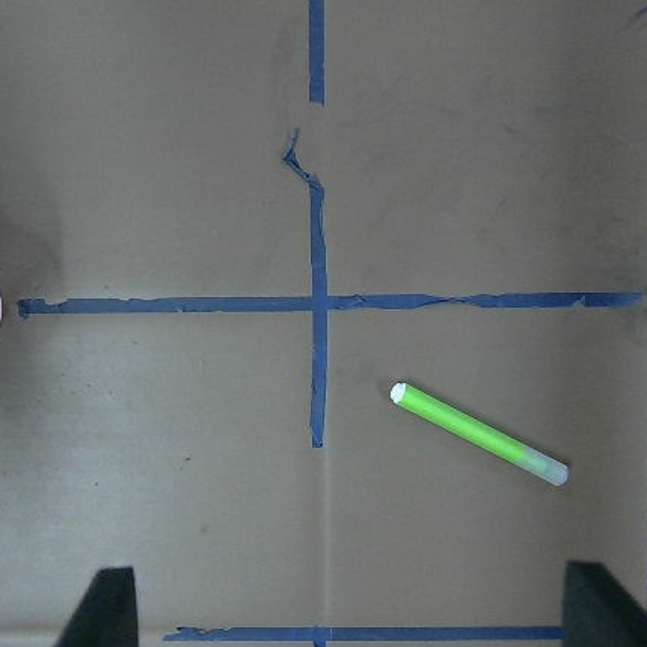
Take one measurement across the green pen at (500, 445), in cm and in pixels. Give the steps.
Actual size ≈ 13.5 cm
Edges: (392, 389), (566, 479)
Size in pixels = √((566 - 392)² + (479 - 389)²) = 196 px
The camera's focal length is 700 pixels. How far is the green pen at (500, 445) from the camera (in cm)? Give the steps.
Depth = focal length × actual size / size in pixels = 700 × 13.5 / 196 = 48.2 cm
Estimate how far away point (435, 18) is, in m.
0.463
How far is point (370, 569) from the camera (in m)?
0.498
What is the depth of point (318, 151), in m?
0.472
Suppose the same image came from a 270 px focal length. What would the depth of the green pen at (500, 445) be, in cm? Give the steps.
Depth = focal length × actual size / size in pixels = 270 × 13.5 / 196 = 18.6 cm
